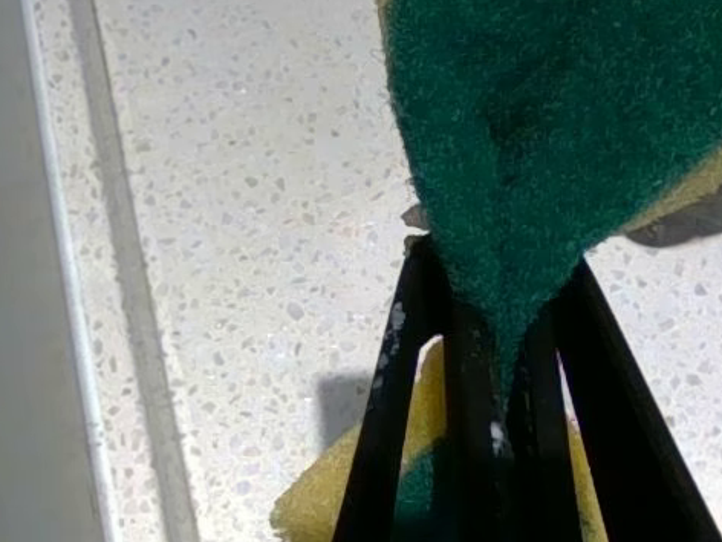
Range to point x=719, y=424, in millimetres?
299
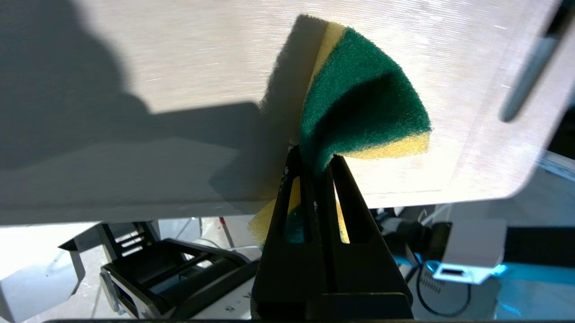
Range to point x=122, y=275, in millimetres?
567
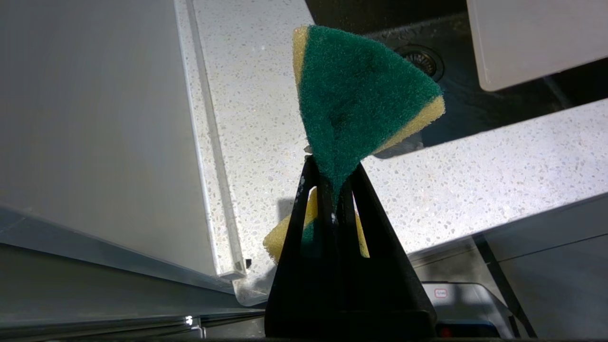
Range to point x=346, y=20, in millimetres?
645
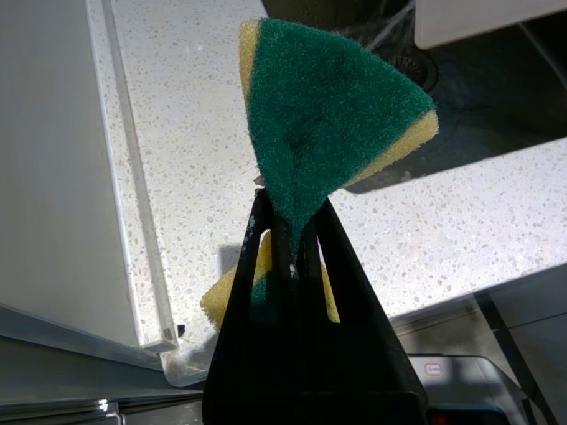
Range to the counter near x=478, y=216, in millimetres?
331
